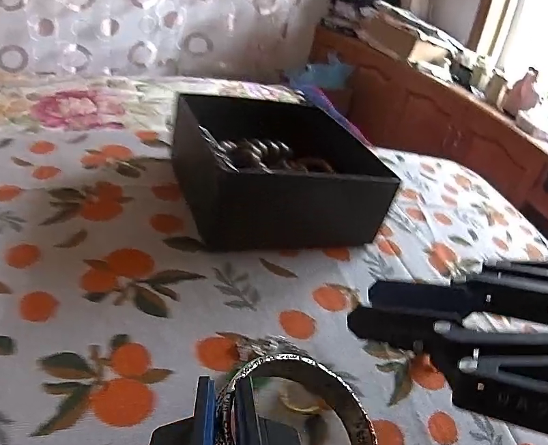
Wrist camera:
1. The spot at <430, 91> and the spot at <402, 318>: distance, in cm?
roughly 167 centimeters
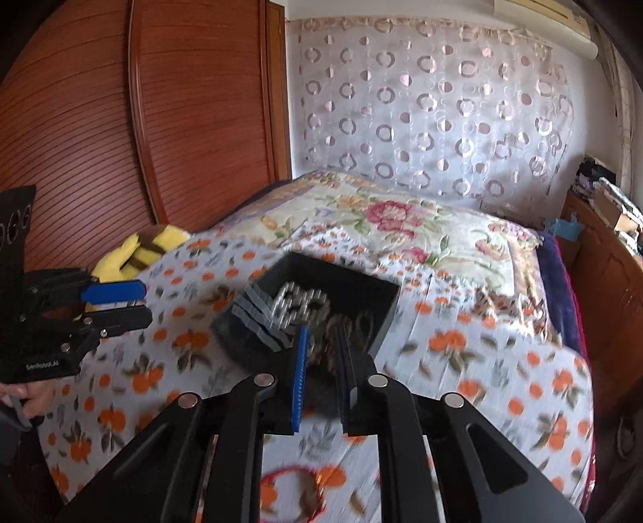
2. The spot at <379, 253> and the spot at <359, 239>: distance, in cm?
roughly 12 centimeters
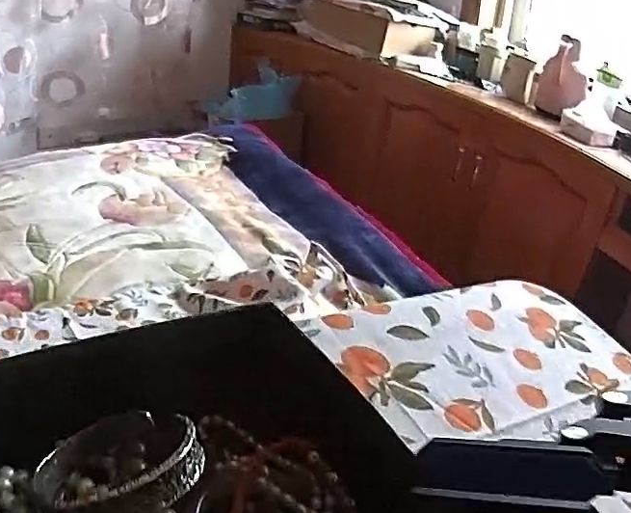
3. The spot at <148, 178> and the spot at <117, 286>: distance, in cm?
roughly 42 centimeters
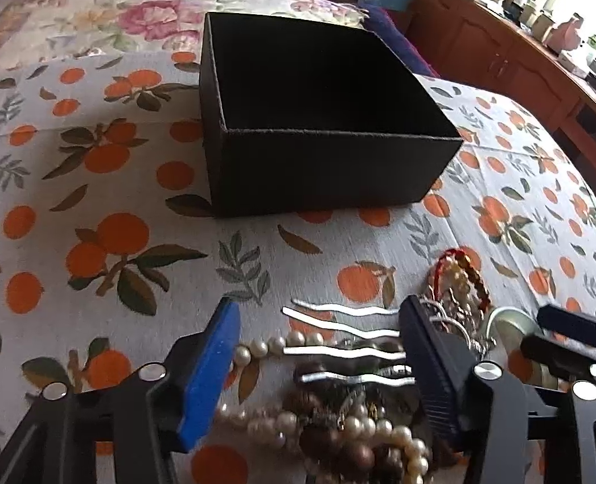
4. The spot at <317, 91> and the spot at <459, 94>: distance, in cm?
roughly 18 centimeters
